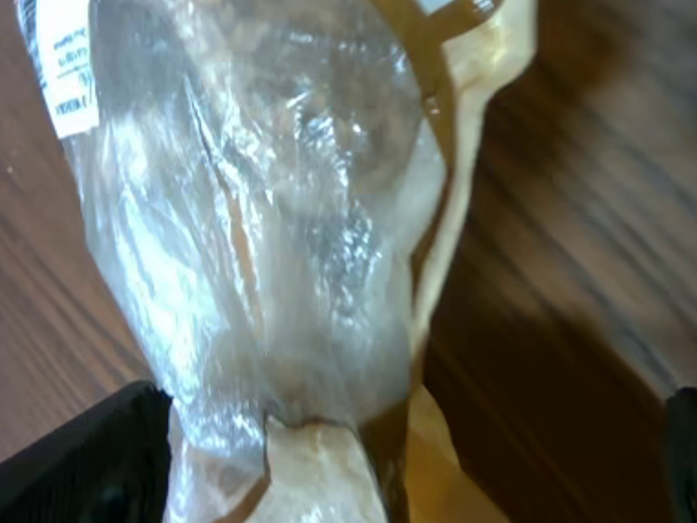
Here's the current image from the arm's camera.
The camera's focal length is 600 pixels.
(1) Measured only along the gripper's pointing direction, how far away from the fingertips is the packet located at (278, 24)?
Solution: 1.2 cm
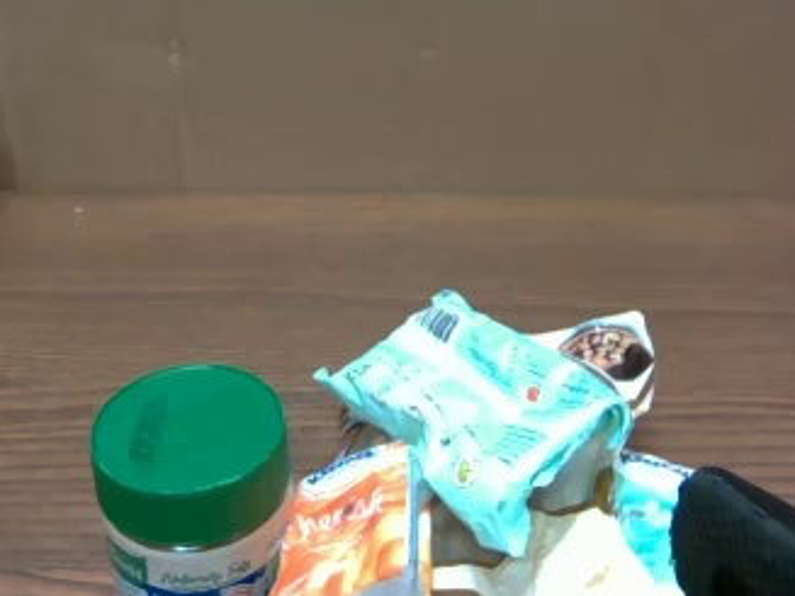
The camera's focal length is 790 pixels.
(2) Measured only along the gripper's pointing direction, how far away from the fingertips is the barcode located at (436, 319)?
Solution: 21.9 cm
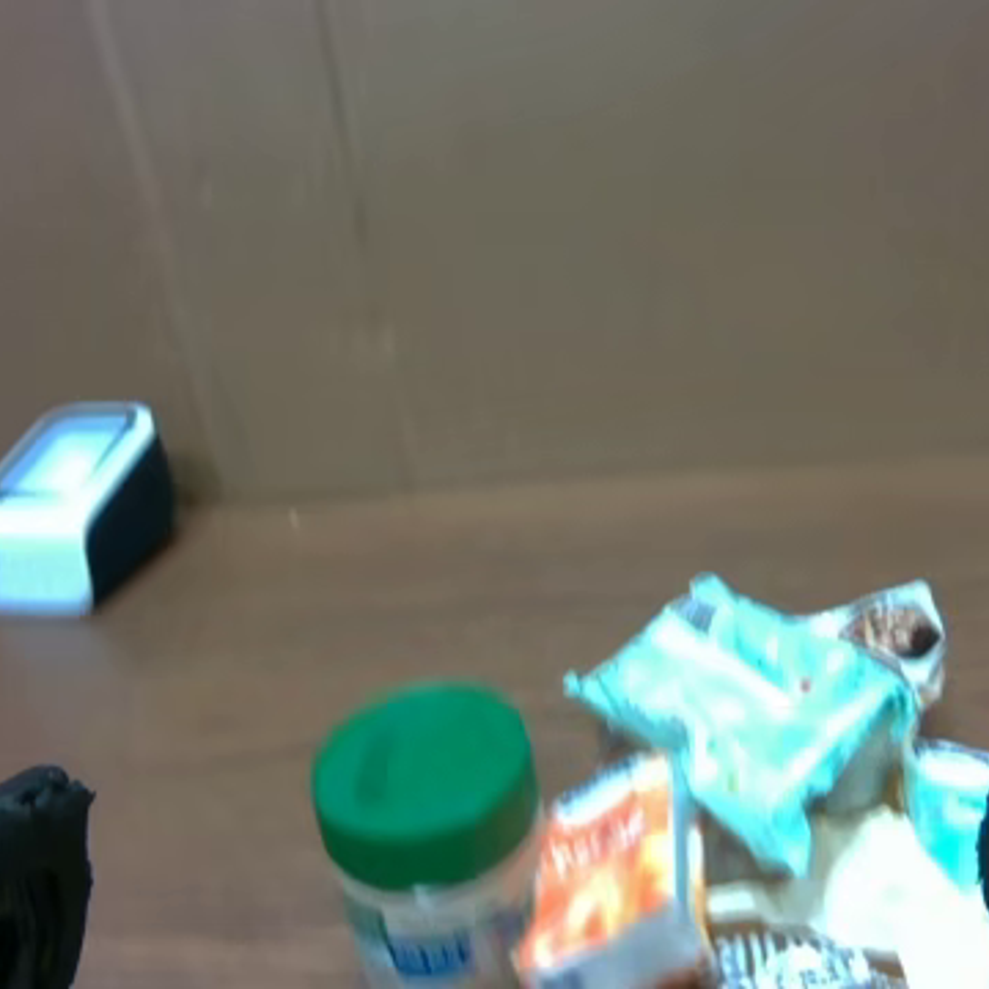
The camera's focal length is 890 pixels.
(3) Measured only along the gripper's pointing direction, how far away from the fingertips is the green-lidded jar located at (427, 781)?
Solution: 12.2 cm
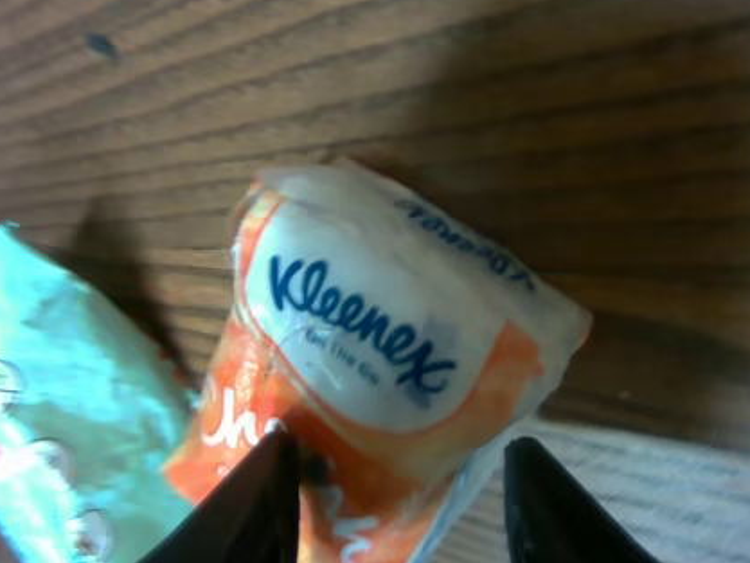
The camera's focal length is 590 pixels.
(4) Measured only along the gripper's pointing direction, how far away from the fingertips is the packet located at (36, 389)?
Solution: 2.1 cm
